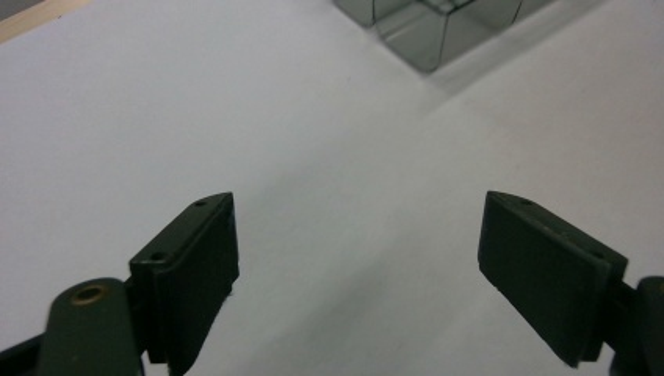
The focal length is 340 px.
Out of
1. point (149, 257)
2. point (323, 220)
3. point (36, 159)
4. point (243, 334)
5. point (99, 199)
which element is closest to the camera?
point (149, 257)

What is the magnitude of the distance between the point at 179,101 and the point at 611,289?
239 mm

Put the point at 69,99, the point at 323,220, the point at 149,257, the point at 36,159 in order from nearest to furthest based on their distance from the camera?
the point at 149,257, the point at 323,220, the point at 36,159, the point at 69,99

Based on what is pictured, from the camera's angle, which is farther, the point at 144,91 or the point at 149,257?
the point at 144,91

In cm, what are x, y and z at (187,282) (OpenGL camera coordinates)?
(-3.0, -1.9, -6.9)

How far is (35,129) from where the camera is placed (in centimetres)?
22.9

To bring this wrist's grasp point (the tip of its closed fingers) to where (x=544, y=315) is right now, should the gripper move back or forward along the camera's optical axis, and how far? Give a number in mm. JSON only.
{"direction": "back", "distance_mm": 36}

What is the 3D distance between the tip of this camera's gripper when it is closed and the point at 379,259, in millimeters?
55

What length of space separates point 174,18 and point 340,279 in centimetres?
25.6

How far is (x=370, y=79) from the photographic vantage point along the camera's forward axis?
21.8cm

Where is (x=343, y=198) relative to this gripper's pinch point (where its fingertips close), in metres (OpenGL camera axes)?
(-0.004, 0.002, -0.065)

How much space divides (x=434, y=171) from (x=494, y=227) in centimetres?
9.1

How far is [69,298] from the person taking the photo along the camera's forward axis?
0.062 meters

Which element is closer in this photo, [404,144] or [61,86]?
[404,144]

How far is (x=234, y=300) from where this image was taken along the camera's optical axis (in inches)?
6.24

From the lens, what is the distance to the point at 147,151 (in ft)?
0.685

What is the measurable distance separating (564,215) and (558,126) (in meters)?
0.054

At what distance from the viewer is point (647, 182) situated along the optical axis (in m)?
0.161

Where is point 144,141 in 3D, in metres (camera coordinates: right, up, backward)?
(-0.118, 0.029, -0.213)

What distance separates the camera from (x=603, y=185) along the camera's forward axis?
0.163 meters

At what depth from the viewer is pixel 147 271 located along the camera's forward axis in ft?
0.209

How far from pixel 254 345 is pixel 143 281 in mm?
97

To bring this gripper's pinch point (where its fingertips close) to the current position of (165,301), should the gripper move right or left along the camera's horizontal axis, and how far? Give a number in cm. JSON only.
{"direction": "left", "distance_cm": 4.1}

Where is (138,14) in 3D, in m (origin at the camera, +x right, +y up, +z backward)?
(-0.164, 0.147, -0.285)

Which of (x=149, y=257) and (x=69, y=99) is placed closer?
(x=149, y=257)

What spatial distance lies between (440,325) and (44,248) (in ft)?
0.680

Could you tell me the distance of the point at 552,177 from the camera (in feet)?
0.554
